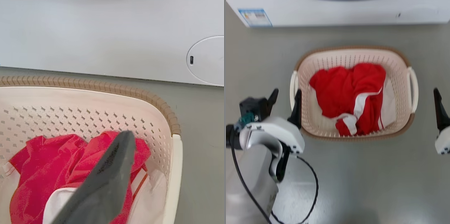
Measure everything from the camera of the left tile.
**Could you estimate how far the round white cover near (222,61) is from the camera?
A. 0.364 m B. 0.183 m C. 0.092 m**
A

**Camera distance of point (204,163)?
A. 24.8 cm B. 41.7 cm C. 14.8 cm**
B

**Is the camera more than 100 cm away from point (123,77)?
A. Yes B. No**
B

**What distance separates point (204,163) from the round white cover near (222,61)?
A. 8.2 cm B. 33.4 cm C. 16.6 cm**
C

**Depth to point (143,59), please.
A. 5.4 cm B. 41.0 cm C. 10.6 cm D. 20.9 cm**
B

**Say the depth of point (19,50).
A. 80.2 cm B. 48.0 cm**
B

